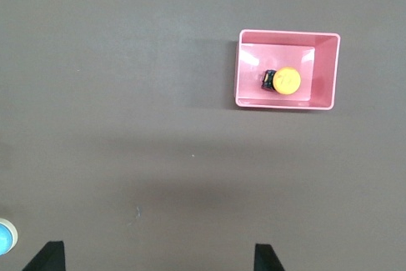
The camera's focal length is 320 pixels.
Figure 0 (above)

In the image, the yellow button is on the right.
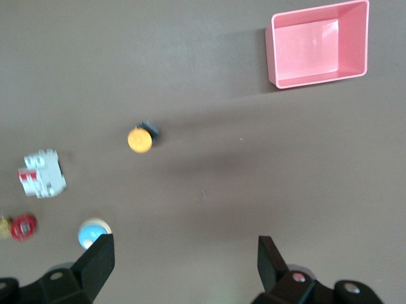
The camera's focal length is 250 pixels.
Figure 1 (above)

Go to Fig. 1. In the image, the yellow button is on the left.
